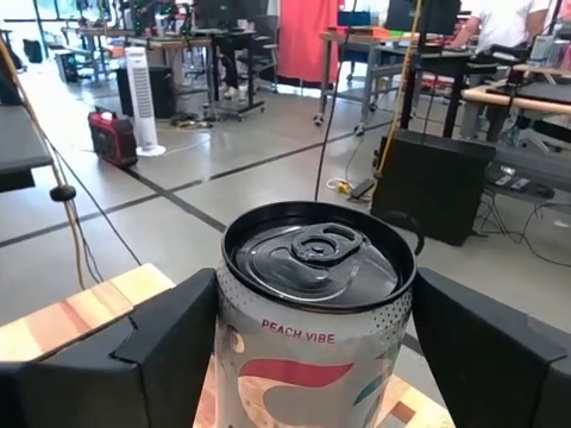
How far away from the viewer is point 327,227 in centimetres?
12.2

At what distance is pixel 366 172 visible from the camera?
323.5 centimetres

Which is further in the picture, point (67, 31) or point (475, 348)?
point (67, 31)

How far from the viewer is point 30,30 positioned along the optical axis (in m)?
4.570

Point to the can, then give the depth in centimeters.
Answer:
(314, 310), 9.0 centimeters

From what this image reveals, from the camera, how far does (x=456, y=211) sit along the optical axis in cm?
220.8

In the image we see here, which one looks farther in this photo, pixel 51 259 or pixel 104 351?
pixel 51 259

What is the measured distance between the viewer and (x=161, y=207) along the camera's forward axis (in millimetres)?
2621

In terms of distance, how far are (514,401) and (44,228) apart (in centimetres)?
272.1

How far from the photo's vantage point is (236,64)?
4.783 meters

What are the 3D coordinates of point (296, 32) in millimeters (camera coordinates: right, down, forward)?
(156, -2516, 5324)

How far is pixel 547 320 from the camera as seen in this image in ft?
5.777

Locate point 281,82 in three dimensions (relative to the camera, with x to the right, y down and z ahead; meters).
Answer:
(-0.065, -1.981, 5.796)

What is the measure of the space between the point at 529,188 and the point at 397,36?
1.589m

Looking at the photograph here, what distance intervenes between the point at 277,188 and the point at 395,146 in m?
1.034

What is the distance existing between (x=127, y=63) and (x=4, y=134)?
8.865 ft

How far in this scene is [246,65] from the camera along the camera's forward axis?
15.733 feet

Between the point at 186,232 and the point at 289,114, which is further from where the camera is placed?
the point at 289,114
